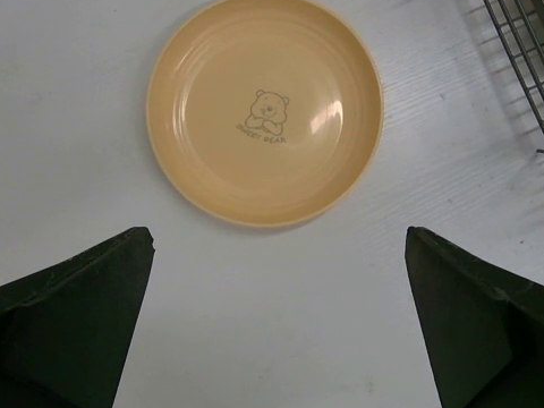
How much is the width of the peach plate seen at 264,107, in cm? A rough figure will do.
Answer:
20 cm.
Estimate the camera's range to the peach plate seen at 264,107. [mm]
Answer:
391 mm.
